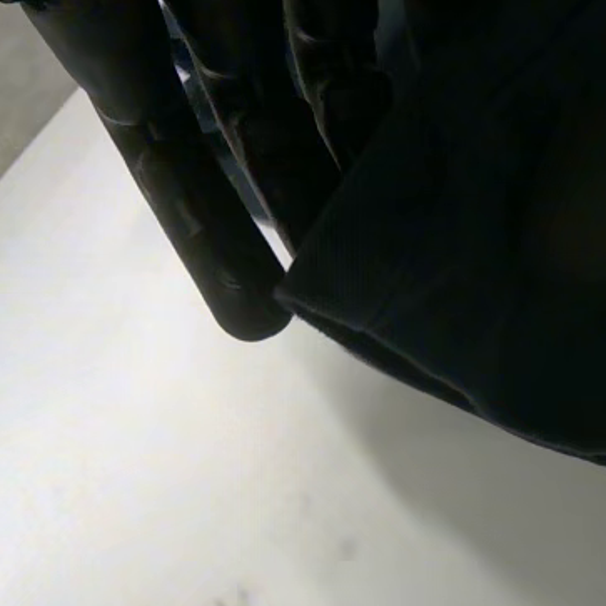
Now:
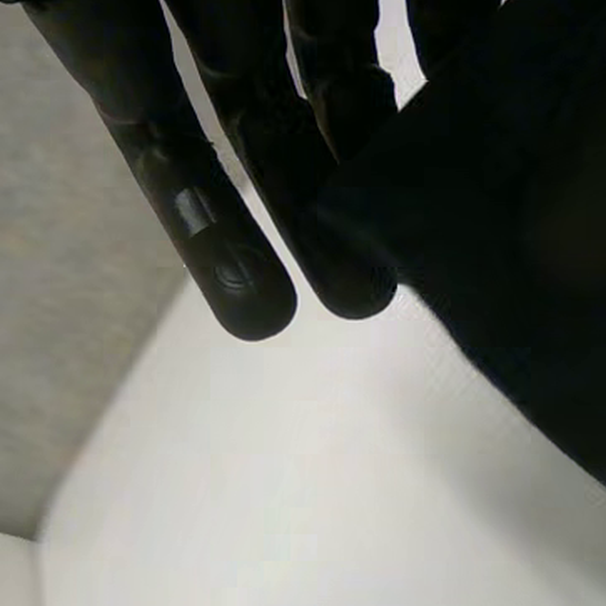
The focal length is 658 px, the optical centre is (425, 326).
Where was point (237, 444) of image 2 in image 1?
[26, 318]
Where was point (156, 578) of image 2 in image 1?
out of view
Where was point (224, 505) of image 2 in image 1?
[0, 375]
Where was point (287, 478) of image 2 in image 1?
[63, 349]
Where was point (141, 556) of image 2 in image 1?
out of view
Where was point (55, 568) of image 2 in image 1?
out of view
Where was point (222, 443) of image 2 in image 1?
[13, 316]
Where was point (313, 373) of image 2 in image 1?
[110, 250]
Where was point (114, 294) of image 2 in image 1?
out of view
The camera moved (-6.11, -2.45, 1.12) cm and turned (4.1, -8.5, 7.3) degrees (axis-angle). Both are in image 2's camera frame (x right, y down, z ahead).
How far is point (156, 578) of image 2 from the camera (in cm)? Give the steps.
Match in image 1: out of view, so can't triangulate
Depth: about 42.2 cm
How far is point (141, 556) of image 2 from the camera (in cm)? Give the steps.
Match in image 1: out of view, so can't triangulate
Depth: about 45.2 cm
